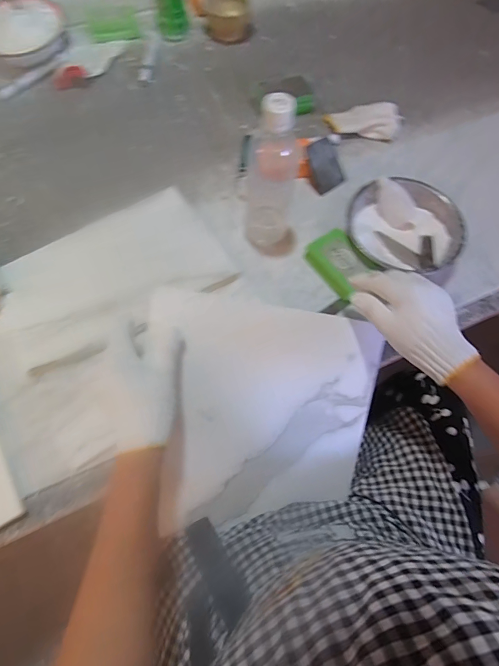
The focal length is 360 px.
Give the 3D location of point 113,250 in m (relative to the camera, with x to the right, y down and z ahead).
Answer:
(-0.191, -0.116, 0.507)

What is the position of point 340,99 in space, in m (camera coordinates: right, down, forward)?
(0.176, -0.450, 0.697)

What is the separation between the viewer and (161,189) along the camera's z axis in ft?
1.878

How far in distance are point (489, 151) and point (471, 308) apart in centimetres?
28.8

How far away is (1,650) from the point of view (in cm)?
100.4

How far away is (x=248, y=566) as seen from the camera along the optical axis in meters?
0.381

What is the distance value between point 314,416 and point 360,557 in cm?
22.6

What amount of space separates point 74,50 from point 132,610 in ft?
2.907

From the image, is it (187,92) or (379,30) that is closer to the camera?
(187,92)

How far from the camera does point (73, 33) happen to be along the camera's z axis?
70.9cm

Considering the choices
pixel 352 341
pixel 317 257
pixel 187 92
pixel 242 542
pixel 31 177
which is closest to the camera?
pixel 242 542

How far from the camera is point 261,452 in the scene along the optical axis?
467mm

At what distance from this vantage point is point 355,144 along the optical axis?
0.642 metres

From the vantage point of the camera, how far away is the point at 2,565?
3.419ft

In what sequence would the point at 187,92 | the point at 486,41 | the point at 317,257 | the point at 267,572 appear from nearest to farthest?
the point at 267,572 → the point at 317,257 → the point at 187,92 → the point at 486,41

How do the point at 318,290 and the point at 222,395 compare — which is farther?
the point at 318,290

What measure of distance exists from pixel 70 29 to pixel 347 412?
88.5 cm

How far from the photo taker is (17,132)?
2.060 feet

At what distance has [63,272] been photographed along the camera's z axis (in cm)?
50.2

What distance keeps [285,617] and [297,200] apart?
54.9 centimetres

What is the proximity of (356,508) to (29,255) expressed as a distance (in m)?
0.557

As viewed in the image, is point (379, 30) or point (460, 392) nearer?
point (460, 392)

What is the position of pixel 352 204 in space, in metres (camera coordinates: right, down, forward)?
(0.150, -0.186, 0.523)
